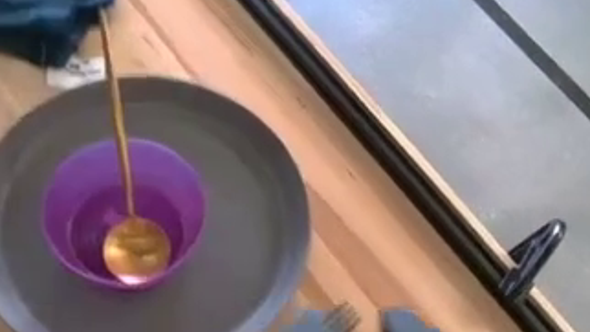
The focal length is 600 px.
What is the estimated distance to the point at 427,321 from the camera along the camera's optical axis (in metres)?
0.500

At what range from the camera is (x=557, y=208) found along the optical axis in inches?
68.24

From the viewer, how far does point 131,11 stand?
61.4 cm

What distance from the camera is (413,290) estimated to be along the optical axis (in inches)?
20.16

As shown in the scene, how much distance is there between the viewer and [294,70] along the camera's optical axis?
0.616 m

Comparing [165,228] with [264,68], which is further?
[264,68]

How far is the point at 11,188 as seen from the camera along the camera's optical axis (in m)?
0.480

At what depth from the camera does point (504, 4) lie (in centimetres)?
215.2

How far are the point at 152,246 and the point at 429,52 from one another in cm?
163.8

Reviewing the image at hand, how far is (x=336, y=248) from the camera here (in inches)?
20.46

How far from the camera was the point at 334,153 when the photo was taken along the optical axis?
57.3 cm

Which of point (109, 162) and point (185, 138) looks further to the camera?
point (185, 138)

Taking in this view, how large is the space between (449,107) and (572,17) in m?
0.714

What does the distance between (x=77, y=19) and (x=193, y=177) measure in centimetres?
22.5

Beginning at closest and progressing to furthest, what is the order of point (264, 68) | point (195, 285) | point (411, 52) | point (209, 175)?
point (195, 285) < point (209, 175) < point (264, 68) < point (411, 52)

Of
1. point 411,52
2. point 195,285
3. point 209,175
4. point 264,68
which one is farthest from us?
point 411,52

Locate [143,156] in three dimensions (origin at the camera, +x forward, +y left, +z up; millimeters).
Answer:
(484, 121, 6)

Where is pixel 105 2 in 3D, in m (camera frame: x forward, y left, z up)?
(0.597, 0.183, 0.156)

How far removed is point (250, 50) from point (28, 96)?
21.4 centimetres

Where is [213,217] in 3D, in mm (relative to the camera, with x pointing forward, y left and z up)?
(505, 69, -44)

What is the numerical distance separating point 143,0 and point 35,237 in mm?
278

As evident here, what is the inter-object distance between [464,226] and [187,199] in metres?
0.256
